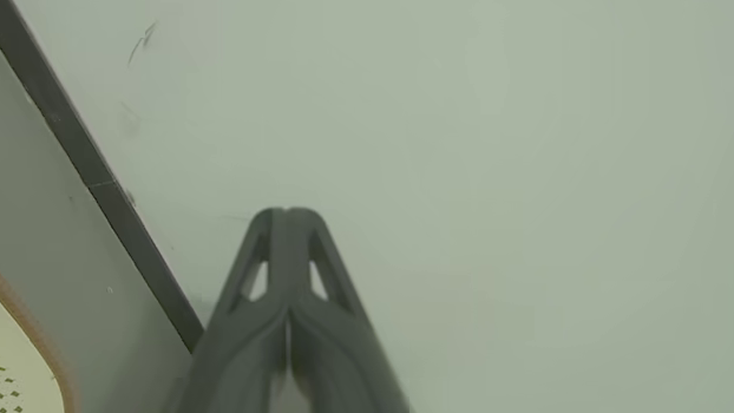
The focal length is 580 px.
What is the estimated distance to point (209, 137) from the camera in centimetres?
67.0

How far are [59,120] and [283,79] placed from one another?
0.964 feet

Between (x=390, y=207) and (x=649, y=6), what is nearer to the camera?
(x=649, y=6)

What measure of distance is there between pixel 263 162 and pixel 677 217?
464 millimetres

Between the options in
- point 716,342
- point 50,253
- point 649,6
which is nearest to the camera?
point 649,6

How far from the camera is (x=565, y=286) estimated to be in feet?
2.46

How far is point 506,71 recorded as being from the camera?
1.942 ft

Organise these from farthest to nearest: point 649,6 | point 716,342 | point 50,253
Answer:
point 716,342 > point 50,253 > point 649,6

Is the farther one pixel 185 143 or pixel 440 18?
pixel 185 143

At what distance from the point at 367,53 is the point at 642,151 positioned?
30.1 centimetres

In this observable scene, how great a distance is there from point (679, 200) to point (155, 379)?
0.70 metres

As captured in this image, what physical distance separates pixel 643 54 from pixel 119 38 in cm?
53.7

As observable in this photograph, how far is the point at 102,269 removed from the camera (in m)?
0.74

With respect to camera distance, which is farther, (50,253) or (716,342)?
(716,342)

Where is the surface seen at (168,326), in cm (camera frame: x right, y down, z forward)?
(-29.9, 18.2, 87.0)

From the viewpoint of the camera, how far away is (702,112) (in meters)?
0.59

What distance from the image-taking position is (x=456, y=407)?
0.91 meters

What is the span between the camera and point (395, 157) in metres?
0.67

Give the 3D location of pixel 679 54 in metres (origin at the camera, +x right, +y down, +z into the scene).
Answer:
(0.293, -0.143, 0.562)

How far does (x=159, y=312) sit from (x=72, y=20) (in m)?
0.45

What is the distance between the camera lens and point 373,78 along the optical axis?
608mm

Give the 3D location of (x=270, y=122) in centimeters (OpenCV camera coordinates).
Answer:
(-10.8, -9.6, 64.9)

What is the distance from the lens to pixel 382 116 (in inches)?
24.97
